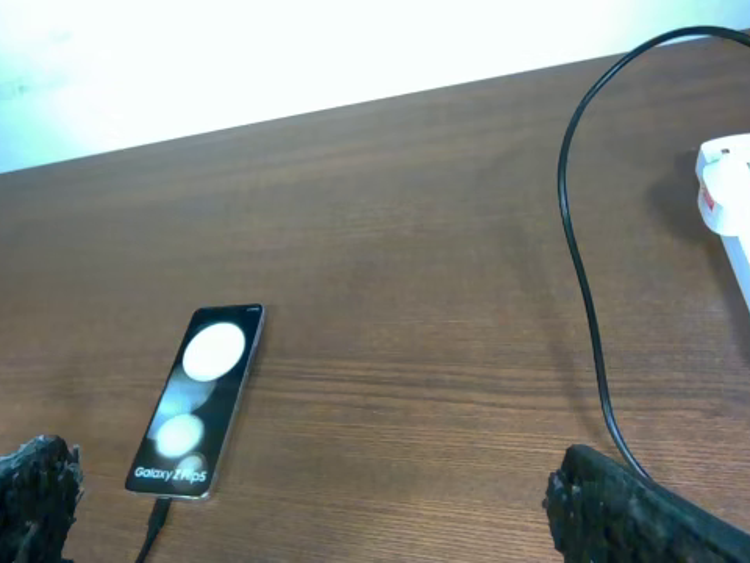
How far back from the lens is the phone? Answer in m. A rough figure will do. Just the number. 0.35
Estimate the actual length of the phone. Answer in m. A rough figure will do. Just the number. 0.16
